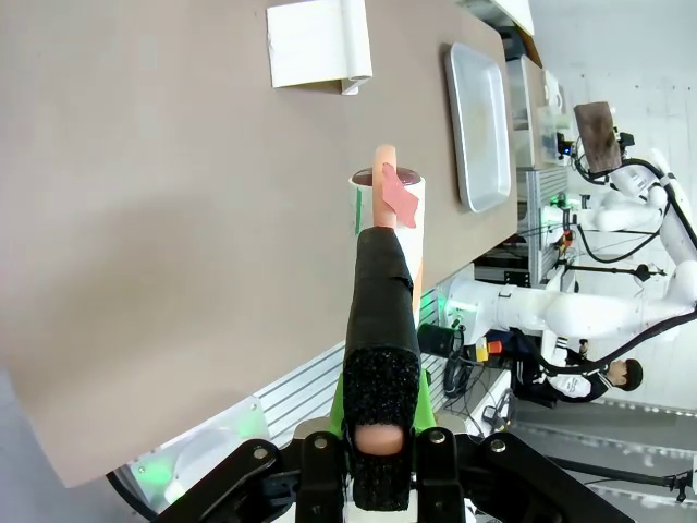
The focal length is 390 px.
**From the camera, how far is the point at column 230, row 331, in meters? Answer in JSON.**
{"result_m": 0.398}

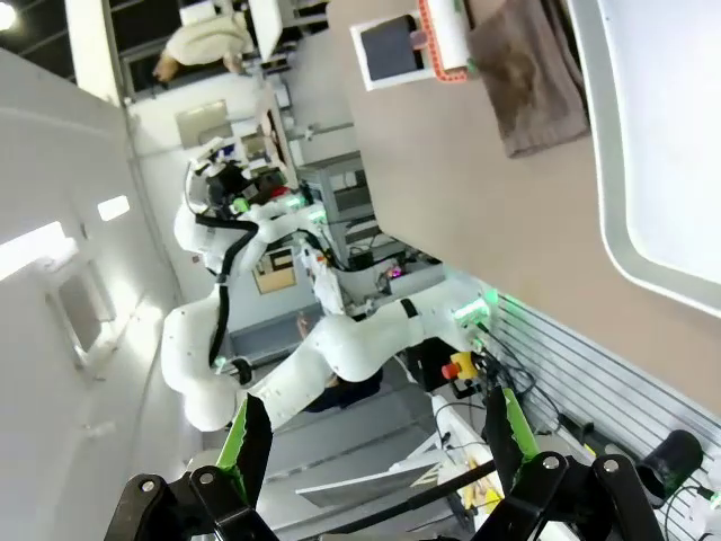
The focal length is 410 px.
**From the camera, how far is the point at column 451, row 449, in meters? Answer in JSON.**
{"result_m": 1.006}

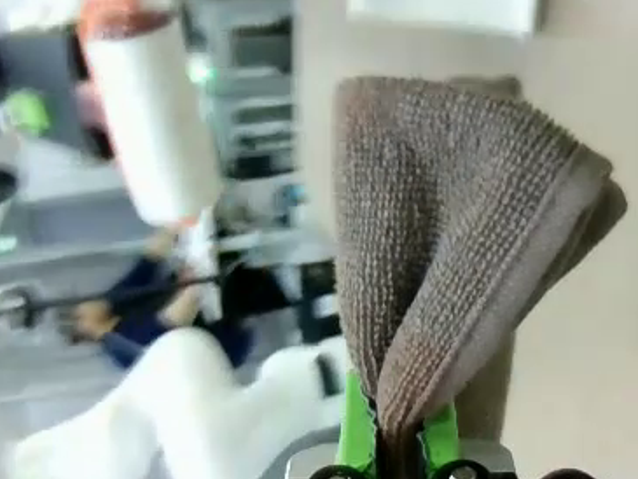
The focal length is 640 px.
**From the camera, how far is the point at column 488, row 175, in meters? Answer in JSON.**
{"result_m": 0.117}

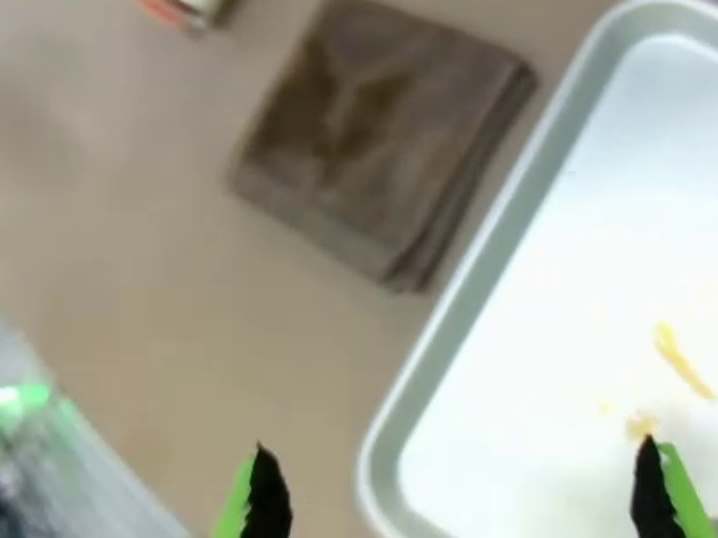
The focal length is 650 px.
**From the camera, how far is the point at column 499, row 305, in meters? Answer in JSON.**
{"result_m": 0.323}

